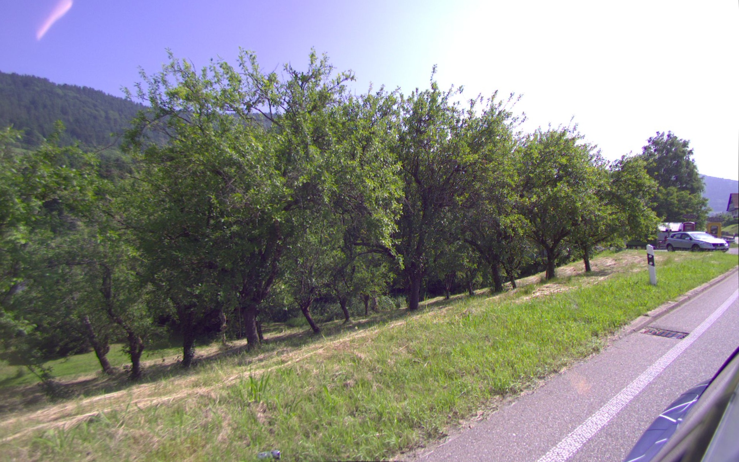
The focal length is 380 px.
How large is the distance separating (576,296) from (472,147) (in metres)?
4.24

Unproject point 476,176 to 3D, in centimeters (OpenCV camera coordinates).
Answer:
(311, -134, 1065)

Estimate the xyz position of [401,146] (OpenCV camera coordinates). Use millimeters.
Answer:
(1060, -2207, 10986)

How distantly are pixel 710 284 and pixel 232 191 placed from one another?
12033 mm

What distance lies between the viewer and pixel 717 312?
707cm

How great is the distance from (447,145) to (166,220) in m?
6.11

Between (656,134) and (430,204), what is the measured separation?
82.3 m

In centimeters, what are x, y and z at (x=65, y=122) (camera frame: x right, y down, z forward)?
(-478, -160, 610)

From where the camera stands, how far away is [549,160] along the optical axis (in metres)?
12.3

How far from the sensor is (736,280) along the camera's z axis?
451 inches

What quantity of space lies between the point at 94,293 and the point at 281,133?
34.4ft

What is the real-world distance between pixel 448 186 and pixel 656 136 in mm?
81637

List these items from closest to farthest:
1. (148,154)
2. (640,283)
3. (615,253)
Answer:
(148,154) → (640,283) → (615,253)

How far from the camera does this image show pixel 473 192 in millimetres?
10487

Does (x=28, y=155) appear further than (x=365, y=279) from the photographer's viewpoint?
No

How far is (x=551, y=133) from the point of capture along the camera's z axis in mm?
13472

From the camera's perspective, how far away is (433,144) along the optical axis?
877 cm

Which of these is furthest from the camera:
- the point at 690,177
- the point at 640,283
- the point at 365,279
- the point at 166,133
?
the point at 690,177

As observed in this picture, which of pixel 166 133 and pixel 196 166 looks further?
pixel 166 133

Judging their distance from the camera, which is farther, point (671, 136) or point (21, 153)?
point (671, 136)

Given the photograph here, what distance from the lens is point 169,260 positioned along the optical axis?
727 cm

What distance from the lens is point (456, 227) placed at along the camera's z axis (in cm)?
1010

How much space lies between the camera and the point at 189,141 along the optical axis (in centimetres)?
696
